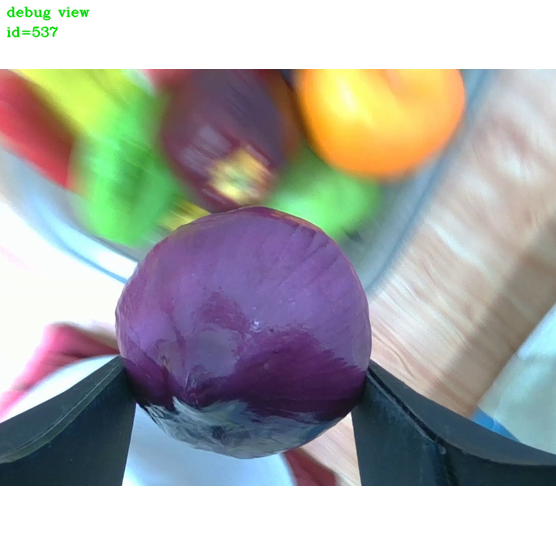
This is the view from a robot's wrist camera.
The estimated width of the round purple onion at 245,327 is 6.8cm.
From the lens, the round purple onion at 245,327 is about 10.5cm away.
